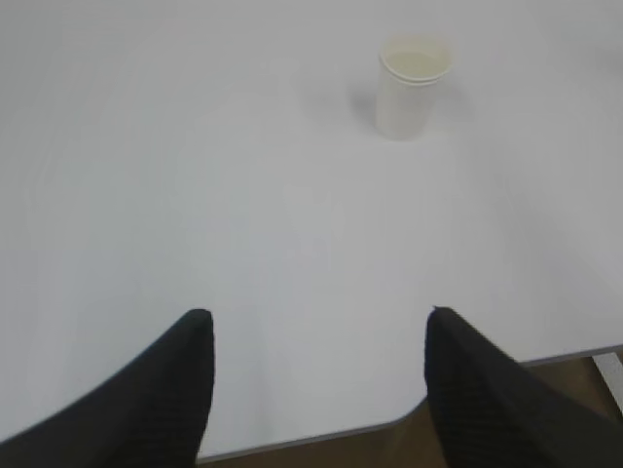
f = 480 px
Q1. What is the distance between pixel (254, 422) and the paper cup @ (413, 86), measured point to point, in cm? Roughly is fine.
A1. 30 cm

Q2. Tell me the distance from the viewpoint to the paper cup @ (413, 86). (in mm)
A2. 427 mm

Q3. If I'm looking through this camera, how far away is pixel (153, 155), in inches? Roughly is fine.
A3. 19 in

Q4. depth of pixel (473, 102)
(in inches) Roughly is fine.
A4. 21 in

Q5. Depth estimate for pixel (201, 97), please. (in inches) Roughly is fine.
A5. 21 in

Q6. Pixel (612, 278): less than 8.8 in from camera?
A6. nope

